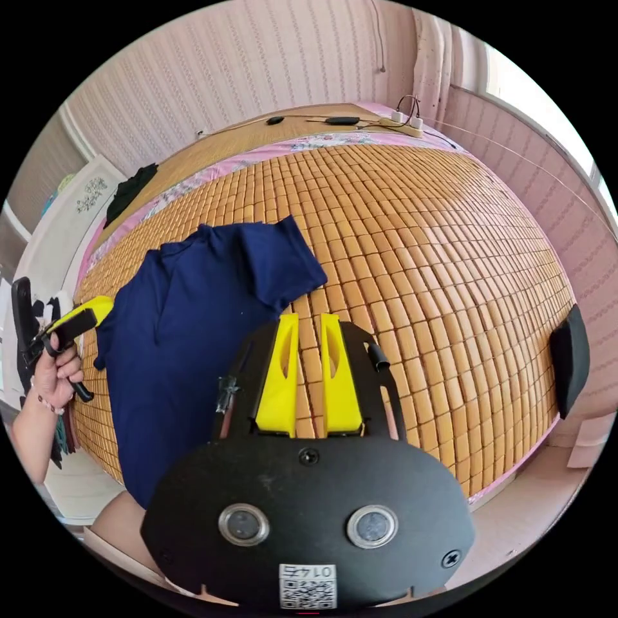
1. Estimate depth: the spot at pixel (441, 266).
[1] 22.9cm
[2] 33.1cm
[1] 22.9cm
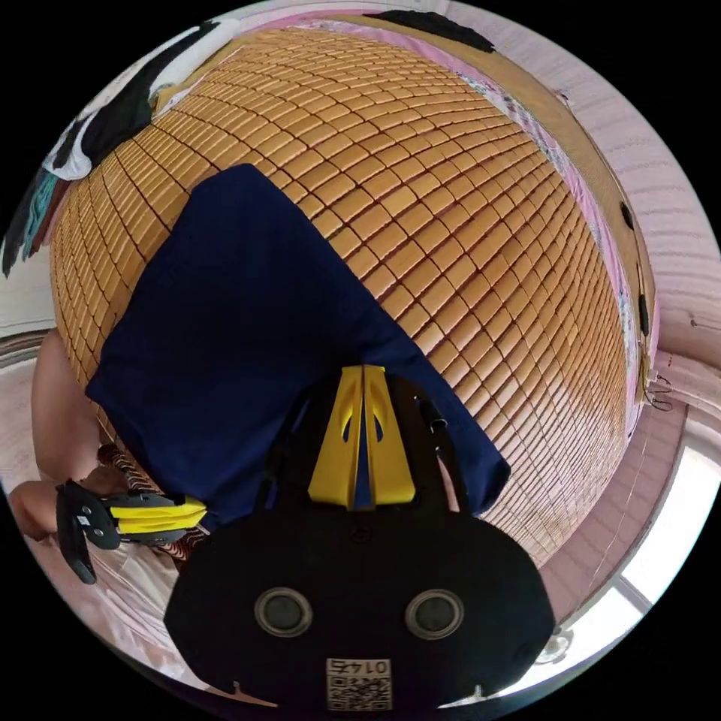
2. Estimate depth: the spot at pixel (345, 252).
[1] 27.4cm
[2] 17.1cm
[2] 17.1cm
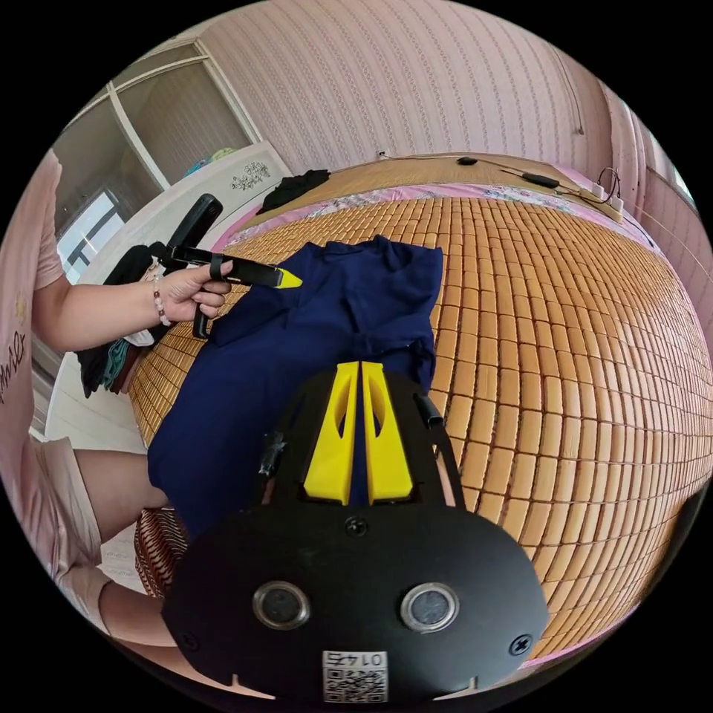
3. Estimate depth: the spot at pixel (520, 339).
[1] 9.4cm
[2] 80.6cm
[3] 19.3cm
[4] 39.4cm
[3] 19.3cm
